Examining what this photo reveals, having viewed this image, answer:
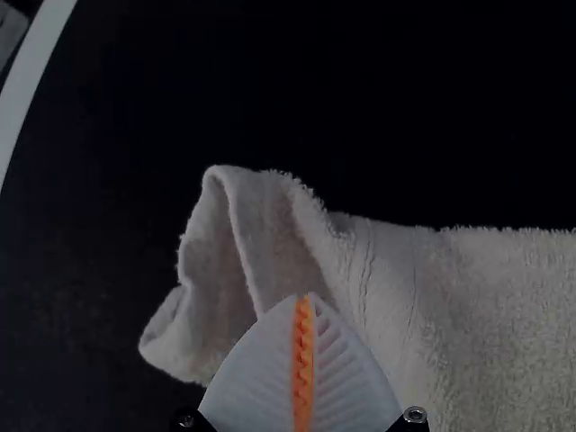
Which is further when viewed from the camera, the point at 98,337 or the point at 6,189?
the point at 6,189

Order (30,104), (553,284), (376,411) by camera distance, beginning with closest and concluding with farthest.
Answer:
(376,411) → (553,284) → (30,104)

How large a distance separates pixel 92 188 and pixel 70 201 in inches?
1.17

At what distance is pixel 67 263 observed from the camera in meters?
0.34

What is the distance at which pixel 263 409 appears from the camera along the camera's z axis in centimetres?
10.5

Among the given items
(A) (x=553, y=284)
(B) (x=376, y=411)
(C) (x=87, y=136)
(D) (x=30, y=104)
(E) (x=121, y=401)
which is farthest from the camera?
(D) (x=30, y=104)

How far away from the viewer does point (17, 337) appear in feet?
1.18

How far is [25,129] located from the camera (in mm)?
451

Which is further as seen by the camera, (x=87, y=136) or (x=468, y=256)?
(x=87, y=136)

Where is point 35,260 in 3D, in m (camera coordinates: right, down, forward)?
(-0.220, 0.030, 0.367)

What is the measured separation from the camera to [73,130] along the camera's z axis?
387 mm

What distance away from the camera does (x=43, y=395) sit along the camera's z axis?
321 mm

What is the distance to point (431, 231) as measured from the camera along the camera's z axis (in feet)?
0.67

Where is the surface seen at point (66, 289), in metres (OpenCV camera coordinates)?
(-0.170, 0.048, 0.332)

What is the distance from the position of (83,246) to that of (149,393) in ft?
0.42

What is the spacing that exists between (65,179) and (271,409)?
1.095 ft

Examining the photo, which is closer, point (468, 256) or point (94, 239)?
point (468, 256)

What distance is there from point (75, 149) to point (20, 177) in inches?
4.20

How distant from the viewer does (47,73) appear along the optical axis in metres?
0.47

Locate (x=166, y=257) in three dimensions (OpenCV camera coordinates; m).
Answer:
(-0.075, 0.019, 0.283)

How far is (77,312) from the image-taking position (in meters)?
0.32

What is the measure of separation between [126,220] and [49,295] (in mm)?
104

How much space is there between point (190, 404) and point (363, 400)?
0.17 meters
